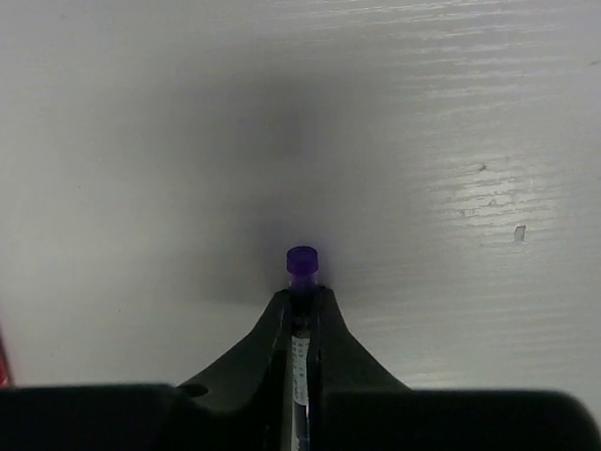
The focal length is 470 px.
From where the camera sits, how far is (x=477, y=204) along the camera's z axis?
0.132 meters

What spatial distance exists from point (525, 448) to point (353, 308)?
0.122 m

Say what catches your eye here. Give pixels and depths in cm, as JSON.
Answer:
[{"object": "purple-capped pen", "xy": [302, 261], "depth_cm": 14.1}]

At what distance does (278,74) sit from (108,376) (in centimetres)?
12.8

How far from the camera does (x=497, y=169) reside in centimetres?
12.7

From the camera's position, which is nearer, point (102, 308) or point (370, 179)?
point (370, 179)

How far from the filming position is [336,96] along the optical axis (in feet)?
0.403

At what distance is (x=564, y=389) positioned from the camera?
0.158 metres

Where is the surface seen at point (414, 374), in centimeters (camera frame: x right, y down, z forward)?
(4.0, 5.3, 16.1)

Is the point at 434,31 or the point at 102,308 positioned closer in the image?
the point at 434,31

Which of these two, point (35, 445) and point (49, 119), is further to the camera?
point (49, 119)

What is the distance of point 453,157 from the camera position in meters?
0.126

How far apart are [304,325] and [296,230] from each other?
3.8 centimetres

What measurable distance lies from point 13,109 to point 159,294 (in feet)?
0.224

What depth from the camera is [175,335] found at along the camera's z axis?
0.534ft

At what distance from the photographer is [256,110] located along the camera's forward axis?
0.126 meters

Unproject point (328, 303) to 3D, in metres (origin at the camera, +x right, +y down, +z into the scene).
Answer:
(0.008, 0.022, 0.128)

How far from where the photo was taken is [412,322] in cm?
15.1
